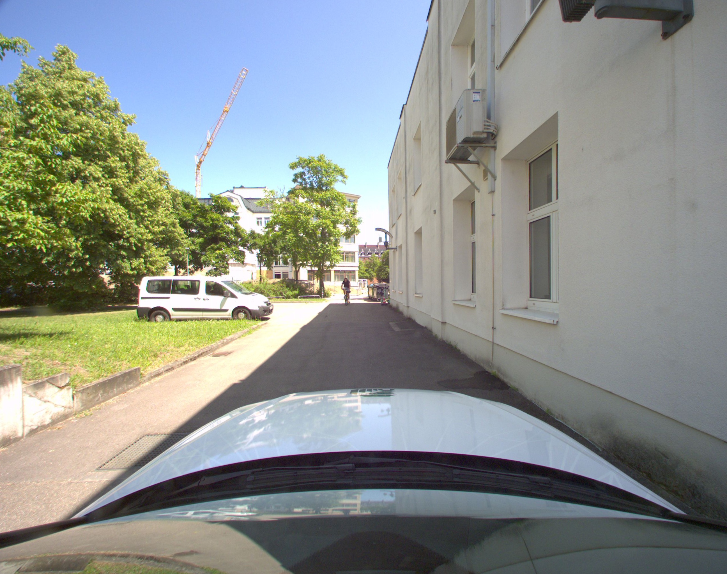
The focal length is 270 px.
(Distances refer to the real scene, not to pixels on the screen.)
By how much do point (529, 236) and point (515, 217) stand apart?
14.5 inches

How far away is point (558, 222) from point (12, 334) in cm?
960

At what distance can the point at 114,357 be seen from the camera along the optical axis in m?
4.90

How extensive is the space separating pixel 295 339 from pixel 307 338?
334 millimetres

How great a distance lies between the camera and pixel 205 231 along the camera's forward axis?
27318mm

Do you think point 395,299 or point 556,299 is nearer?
point 556,299

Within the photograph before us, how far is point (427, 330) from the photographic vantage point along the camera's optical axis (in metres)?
8.15

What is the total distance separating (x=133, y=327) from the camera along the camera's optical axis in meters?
8.38

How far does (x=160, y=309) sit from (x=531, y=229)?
494 inches

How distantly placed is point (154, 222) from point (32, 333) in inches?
515

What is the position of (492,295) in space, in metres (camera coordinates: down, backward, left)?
(0.16, -4.38, -1.99)

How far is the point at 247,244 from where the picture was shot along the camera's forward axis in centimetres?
2686

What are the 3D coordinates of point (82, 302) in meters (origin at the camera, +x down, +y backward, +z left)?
(0.91, -14.57, 15.36)

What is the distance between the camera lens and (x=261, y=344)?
23.3ft

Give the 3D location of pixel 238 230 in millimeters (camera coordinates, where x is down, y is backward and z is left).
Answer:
(-5307, -26489, 12675)

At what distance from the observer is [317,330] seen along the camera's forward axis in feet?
29.0

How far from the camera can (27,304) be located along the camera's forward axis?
21.4 metres

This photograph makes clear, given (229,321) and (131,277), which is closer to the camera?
(229,321)

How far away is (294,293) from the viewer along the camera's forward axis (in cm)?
2696

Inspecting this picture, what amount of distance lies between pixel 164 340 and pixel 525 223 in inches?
315

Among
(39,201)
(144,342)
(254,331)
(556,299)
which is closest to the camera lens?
(556,299)

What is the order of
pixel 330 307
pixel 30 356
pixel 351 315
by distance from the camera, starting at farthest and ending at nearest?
1. pixel 330 307
2. pixel 351 315
3. pixel 30 356

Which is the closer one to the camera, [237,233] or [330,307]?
[330,307]
